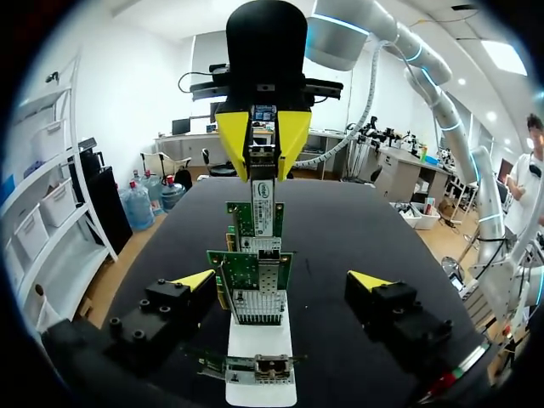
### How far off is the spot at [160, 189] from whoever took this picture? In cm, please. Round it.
159cm

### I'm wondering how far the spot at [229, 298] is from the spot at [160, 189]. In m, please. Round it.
1.91m

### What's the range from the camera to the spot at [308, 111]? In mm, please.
142mm

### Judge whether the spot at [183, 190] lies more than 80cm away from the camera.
Yes

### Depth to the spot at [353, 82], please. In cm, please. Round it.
222cm

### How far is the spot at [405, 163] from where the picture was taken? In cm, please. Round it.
153cm

